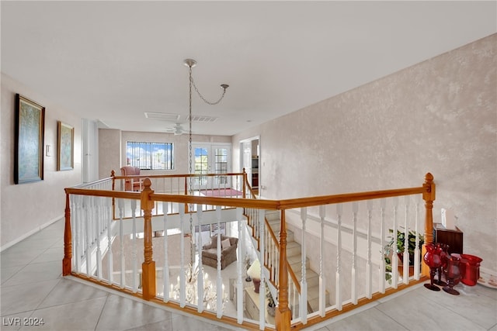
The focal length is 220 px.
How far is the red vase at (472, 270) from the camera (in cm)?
204.7
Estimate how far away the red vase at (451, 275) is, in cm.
200.8
